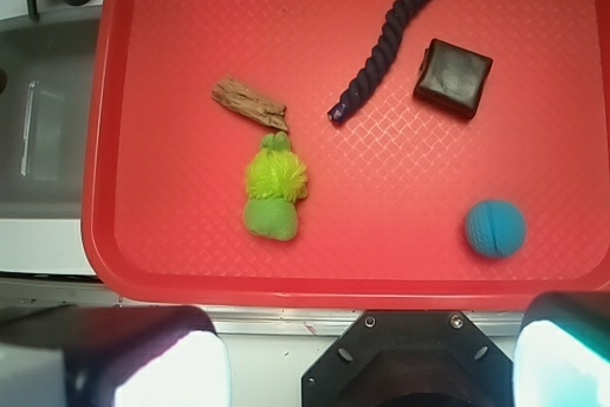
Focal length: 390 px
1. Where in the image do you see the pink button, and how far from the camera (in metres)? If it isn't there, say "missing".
missing
2. the blue ball broader than 0.02 m
If it isn't there, say "missing".
yep
